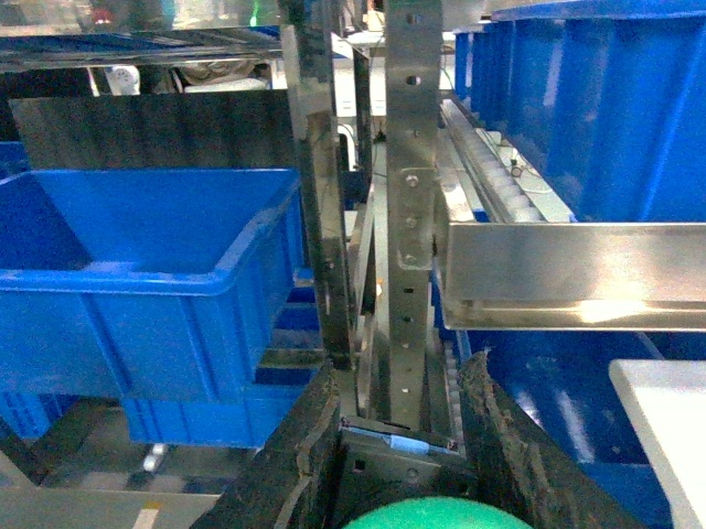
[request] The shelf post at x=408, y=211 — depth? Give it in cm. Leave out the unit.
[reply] 49.0
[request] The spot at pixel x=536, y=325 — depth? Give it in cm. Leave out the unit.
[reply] 36.9
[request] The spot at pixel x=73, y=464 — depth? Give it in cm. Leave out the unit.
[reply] 91.3
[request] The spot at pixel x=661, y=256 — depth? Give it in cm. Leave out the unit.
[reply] 34.2
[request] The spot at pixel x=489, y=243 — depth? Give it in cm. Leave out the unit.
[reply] 35.8
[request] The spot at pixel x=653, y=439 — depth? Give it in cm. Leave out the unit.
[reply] 38.4
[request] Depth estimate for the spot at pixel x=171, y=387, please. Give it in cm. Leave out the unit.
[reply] 47.5
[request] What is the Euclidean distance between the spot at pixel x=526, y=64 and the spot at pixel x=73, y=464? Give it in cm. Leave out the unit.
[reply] 109.2
